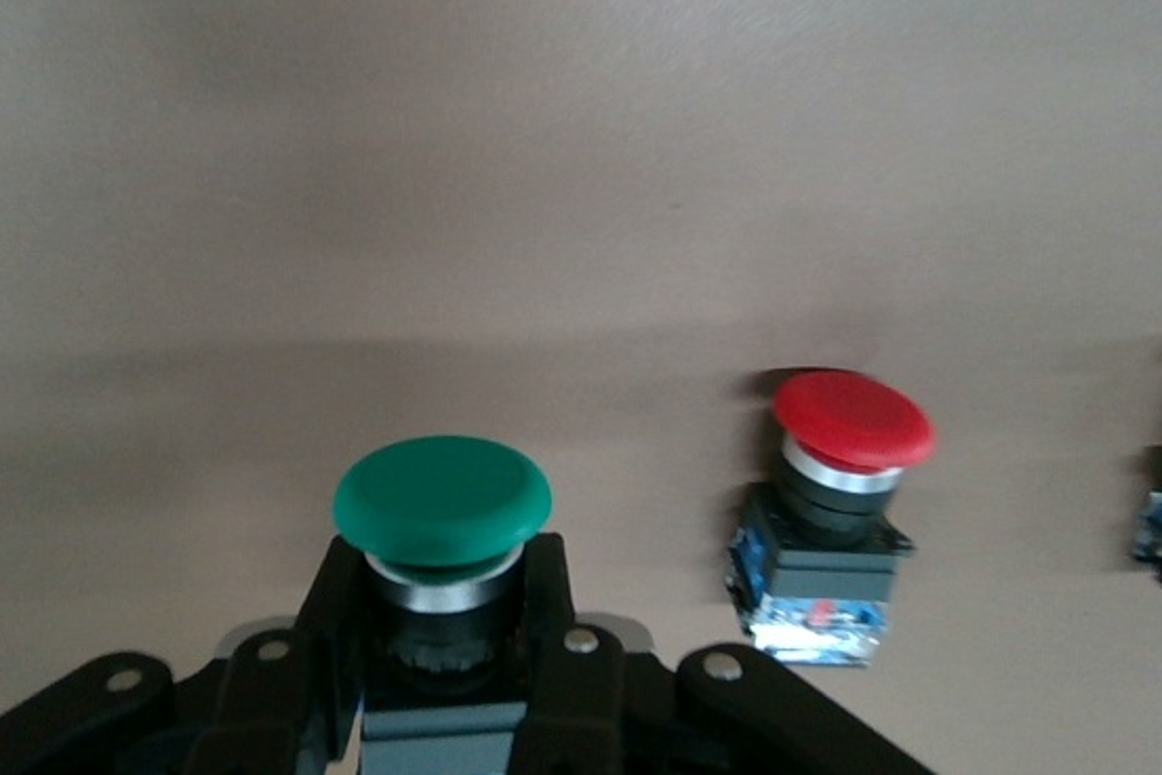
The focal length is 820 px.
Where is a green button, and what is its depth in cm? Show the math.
Location: (436, 500)
Edge pixels: (335, 501), (550, 501)
Apparent size = 550 - 335 = 215 px
Real size: about 3.7 cm
Depth = focal length * real size / apparent size = 820 * 3.7 / 215 = 14.1 cm
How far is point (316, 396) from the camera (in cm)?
21.9
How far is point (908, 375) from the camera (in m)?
0.219
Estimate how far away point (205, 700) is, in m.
0.112
